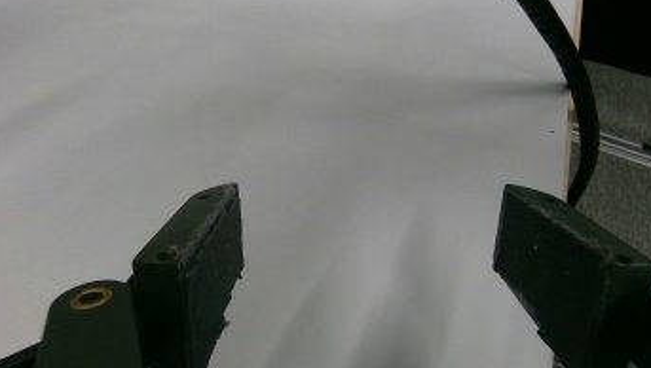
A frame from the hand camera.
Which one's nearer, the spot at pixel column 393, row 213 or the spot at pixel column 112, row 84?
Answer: spot at pixel column 393, row 213
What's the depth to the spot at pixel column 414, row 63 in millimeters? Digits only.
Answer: 238
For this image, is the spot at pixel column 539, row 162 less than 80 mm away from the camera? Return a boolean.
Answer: false
